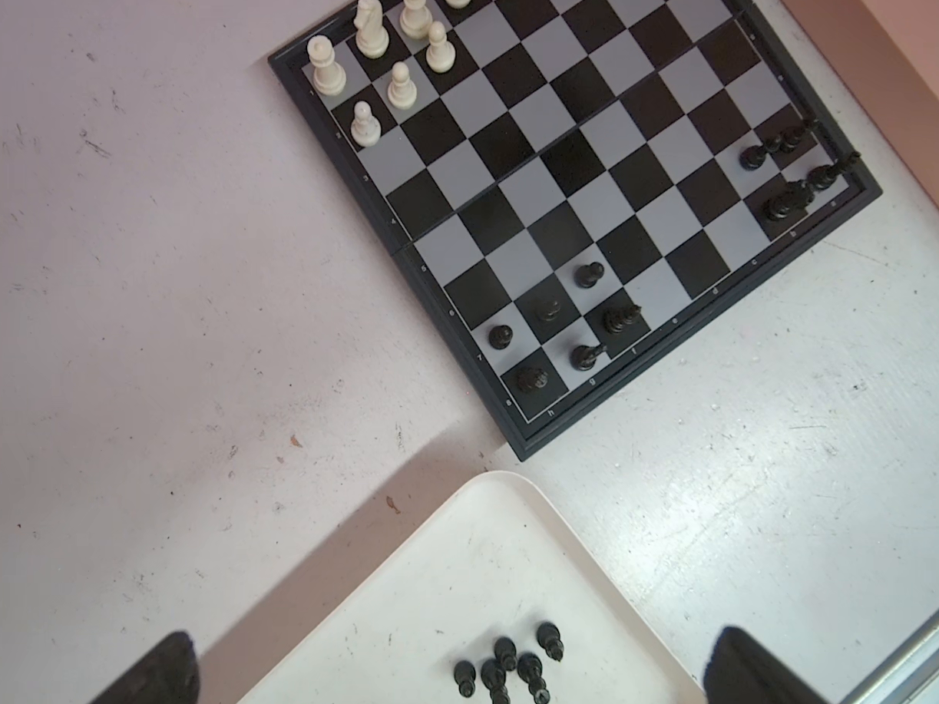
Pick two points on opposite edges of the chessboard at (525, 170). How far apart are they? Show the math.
True span ≈ 24.7 cm
Endpoints: (394, 259), (760, 12)
Span in the image = √((760 - 394)² + (259 - 12)²) = 442 px
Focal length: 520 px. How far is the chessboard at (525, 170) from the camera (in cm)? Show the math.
Distance from the camera = focal length × true span / span in the image = 520 × 24.7 / 442 = 29.1 cm
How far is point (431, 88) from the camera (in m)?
0.29
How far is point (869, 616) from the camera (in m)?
0.29
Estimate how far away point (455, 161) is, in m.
0.28
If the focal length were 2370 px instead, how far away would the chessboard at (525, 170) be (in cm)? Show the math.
Distance from the camera = focal length × true span / span in the image = 2370 × 24.7 / 442 = 132.4 cm
